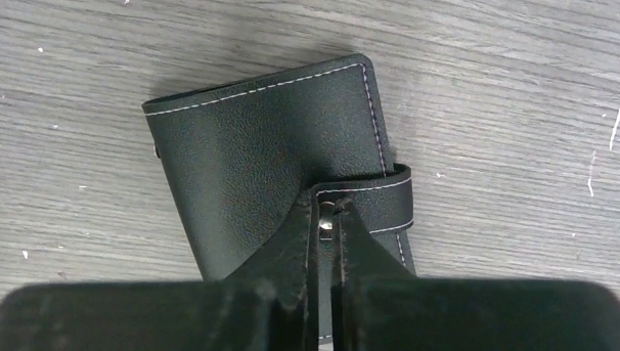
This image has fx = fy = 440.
> camera to the spot at pixel (393, 263) distance pls
(A) 8.9 centimeters
(B) 17.3 centimeters
(A)
> What's the spatial distance between the spot at pixel (435, 233) and the spot at pixel (393, 263)?
(A) 9.8 centimeters
(B) 6.3 centimeters
(C) 15.2 centimeters
(D) 4.1 centimeters
(A)
> Using depth, how far is the spot at pixel (12, 108) from the spot at pixel (236, 175)?
(A) 16.8 centimeters
(B) 3.6 centimeters
(C) 1.7 centimeters
(D) 7.8 centimeters
(D)
> how far apart the spot at pixel (125, 231) and the spot at pixel (460, 268)
(A) 13.6 centimeters
(B) 8.5 centimeters
(C) 5.4 centimeters
(A)
> More than 32 centimeters between the camera and the spot at pixel (125, 231)?
(A) Yes
(B) No
(B)
> Depth comparison between the spot at pixel (303, 217) and the spot at pixel (435, 233): which is farther?
(A) the spot at pixel (435, 233)
(B) the spot at pixel (303, 217)
(A)
> From the camera's point of view, which is nearer: the spot at pixel (460, 268) or the spot at pixel (236, 175)?
(A) the spot at pixel (236, 175)
(B) the spot at pixel (460, 268)
(A)
> Range to the spot at pixel (12, 108)?
(A) 57.8 centimeters
(B) 15.3 centimeters
(C) 7.9 centimeters
(D) 29.7 centimeters
(B)
